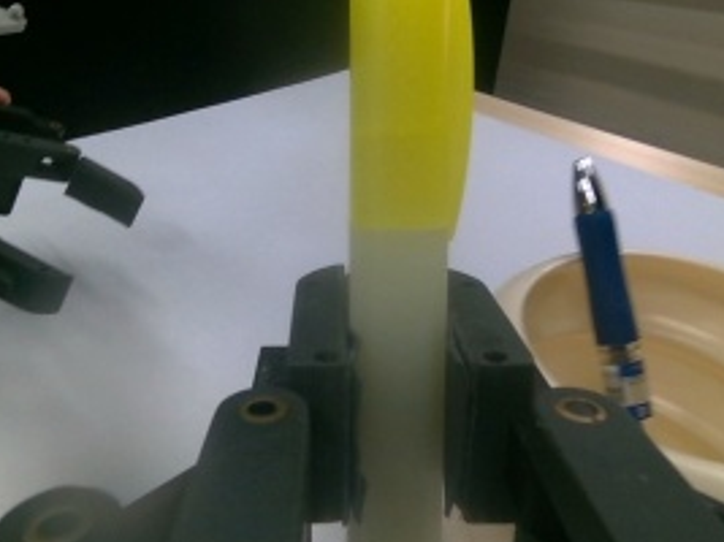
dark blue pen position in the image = (608, 280)
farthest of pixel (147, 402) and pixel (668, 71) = pixel (668, 71)
